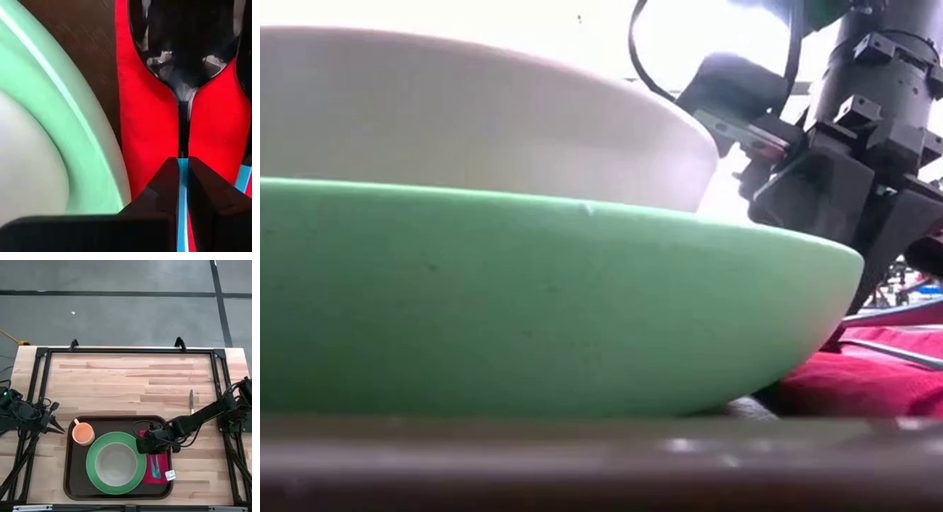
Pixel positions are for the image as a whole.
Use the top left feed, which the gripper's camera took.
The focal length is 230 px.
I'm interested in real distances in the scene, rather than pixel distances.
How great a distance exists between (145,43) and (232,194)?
2.45 inches

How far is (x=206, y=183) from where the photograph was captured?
71mm

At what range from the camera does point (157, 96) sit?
10.9 centimetres

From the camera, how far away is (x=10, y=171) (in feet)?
0.355

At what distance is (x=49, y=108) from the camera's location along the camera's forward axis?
142mm

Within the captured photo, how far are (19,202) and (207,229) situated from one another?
0.276ft

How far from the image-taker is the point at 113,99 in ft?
0.430

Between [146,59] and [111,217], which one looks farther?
[146,59]

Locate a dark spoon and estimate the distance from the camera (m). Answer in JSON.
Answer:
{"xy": [183, 48], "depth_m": 0.085}

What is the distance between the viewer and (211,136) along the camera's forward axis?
0.099 m

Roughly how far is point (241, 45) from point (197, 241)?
2.88 inches

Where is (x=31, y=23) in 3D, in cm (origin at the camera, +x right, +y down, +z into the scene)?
(-3.6, -4.0, 9.4)

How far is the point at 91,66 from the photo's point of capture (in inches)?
5.09

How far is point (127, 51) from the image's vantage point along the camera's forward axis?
0.353ft

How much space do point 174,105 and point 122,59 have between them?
0.034 metres

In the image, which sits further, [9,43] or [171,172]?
[9,43]

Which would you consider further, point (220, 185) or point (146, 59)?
point (146, 59)

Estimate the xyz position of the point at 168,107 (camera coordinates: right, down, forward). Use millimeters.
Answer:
(21, -9, 107)
